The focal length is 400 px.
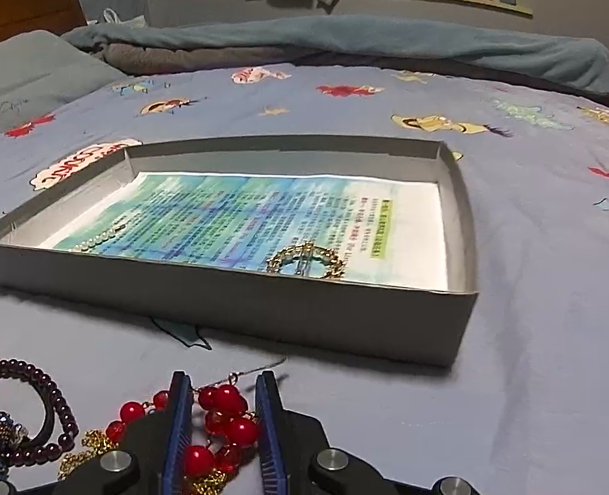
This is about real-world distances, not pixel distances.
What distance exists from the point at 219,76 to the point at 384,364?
0.94 m

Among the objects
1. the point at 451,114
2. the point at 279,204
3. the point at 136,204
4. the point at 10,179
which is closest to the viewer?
the point at 279,204

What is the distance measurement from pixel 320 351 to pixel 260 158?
21.2cm

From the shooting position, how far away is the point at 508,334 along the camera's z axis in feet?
0.52

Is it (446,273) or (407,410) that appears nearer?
(407,410)

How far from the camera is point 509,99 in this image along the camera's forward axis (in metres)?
0.68

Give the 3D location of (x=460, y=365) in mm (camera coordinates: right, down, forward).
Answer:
(64, 44, 146)

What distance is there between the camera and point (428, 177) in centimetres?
29.5

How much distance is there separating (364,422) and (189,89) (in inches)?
33.11

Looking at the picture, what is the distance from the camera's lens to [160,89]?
2.795 ft

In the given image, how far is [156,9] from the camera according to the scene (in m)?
2.10

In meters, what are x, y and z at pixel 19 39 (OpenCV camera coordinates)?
(-0.854, -0.712, 0.916)

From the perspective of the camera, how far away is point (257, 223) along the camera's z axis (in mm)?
261

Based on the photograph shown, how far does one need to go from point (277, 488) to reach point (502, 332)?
129mm

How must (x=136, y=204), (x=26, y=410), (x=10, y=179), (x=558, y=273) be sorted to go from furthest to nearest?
(x=10, y=179) > (x=136, y=204) > (x=558, y=273) > (x=26, y=410)

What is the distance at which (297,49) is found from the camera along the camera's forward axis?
1065 millimetres

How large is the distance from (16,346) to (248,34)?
114.9cm

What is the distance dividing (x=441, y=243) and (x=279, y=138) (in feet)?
0.53

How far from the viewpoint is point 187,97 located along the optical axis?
0.74 meters

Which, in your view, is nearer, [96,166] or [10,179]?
[96,166]

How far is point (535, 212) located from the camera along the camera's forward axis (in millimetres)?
261

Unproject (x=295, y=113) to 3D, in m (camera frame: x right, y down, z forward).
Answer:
(-0.007, -0.196, 0.566)

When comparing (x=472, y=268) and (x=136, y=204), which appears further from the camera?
(x=136, y=204)
